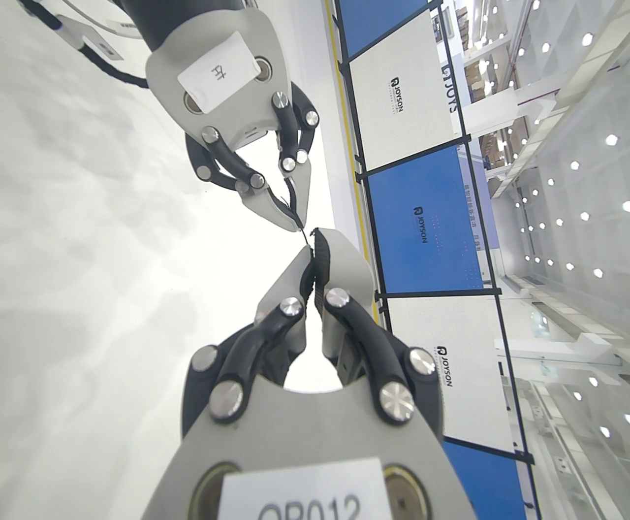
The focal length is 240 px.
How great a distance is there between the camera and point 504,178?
5.67m

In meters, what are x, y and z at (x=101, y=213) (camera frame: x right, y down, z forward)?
(-0.218, -0.035, 0.220)

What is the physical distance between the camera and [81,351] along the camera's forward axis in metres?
0.19

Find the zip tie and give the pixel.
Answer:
(306, 235)

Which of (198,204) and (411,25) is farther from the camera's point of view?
(411,25)

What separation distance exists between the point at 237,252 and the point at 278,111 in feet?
0.86

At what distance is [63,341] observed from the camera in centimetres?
18.5

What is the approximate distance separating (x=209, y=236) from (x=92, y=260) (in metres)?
0.13

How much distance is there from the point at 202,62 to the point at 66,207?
0.20 m

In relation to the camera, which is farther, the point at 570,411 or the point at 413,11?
the point at 570,411

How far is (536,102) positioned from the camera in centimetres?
441.0

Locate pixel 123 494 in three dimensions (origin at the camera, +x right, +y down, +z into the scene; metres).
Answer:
(-0.181, 0.228, 0.199)

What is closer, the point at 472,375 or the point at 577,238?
the point at 472,375

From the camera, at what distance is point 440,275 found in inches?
85.57

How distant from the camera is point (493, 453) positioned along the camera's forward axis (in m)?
1.88

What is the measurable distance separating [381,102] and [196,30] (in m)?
2.84

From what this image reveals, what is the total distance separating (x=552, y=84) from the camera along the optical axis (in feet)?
13.88

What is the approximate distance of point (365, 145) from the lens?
8.289 feet
